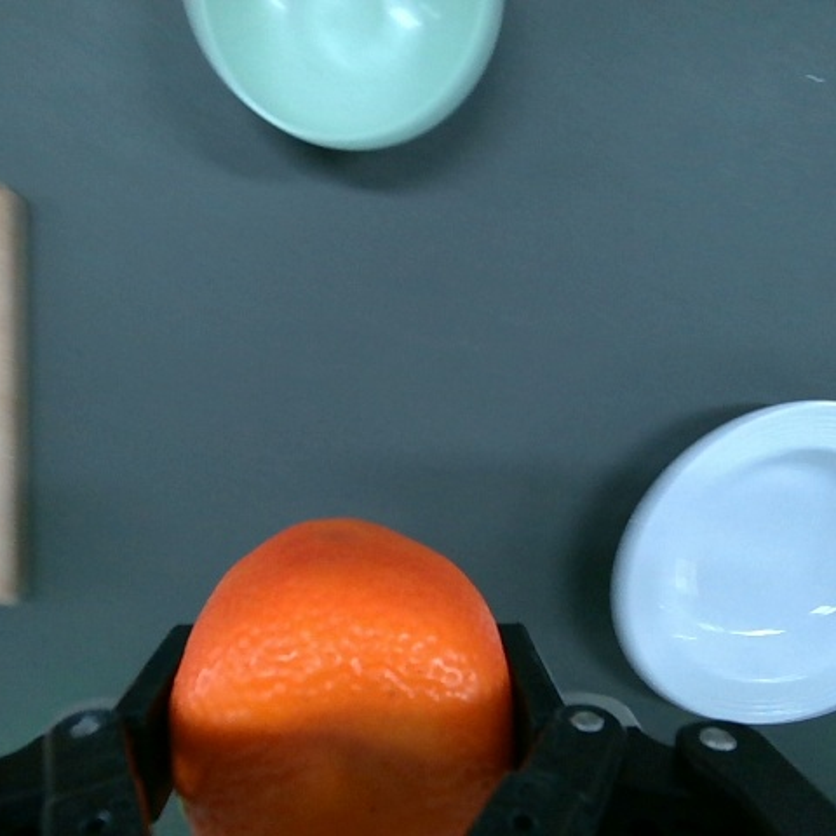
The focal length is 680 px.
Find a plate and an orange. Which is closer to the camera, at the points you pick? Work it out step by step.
Plate: at (779, 587), depth ≈ 44.1 cm
Orange: at (342, 697), depth ≈ 11.8 cm
Compare the depths: 11.8 < 44.1
Closer: orange
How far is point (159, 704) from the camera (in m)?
0.125
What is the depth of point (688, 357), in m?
0.404
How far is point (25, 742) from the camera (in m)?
0.445
